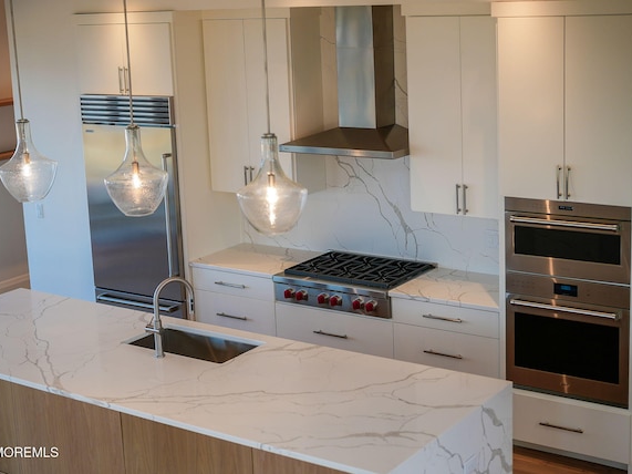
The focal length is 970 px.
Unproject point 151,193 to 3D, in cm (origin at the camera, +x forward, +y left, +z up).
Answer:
(375, 64, 17)

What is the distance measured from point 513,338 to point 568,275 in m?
0.47

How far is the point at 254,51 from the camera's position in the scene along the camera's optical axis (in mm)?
5859

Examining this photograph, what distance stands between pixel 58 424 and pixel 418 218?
102 inches

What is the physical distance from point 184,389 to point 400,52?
262cm

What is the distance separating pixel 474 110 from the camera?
16.7 ft

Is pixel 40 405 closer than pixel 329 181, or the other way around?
pixel 40 405

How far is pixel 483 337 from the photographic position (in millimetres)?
5138

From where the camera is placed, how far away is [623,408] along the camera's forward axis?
4.82m

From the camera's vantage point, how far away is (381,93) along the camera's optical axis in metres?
5.65

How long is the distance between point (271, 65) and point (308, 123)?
0.41m

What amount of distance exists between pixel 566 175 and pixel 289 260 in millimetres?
2111

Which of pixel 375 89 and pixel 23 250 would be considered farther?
pixel 23 250

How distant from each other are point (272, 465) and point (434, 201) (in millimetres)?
2235

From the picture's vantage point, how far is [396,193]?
19.4 ft

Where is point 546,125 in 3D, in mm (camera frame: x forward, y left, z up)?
(4649, -1096, 530)

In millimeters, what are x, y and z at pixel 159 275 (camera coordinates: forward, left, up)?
(6209, 998, -244)

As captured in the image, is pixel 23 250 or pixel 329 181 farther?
pixel 23 250

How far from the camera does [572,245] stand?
4776 millimetres

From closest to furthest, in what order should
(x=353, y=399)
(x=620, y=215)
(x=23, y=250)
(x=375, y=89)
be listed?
(x=353, y=399), (x=620, y=215), (x=375, y=89), (x=23, y=250)

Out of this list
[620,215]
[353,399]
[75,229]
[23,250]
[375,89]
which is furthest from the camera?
[23,250]

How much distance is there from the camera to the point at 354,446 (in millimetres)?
3334

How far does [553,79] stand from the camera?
4.57m
